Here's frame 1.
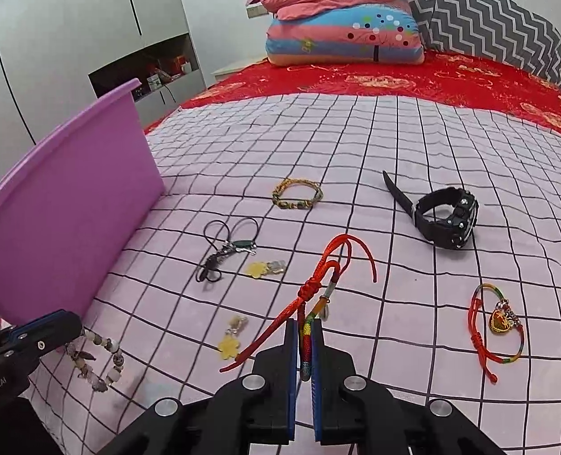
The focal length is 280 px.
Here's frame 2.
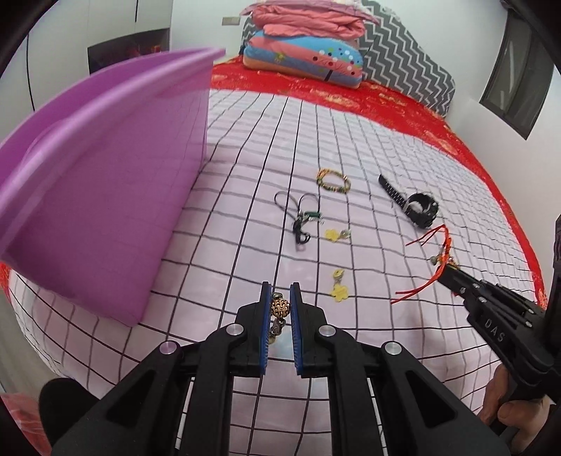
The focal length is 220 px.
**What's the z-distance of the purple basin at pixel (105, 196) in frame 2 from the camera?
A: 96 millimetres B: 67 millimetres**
A

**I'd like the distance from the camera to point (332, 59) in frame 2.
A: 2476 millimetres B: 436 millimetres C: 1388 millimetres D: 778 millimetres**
D

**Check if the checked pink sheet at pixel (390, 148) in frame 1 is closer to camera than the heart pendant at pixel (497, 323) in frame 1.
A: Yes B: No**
B

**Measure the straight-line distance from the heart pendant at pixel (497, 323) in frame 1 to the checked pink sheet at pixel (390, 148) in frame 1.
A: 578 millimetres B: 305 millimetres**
B

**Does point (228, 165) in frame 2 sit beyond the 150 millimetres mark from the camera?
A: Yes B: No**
A

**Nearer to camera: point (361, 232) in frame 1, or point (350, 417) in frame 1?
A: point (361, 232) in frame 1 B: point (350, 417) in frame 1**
B

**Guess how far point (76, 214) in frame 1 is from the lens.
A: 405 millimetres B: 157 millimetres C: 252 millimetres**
C

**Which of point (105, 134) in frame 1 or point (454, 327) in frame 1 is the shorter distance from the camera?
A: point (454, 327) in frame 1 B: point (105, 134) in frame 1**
A

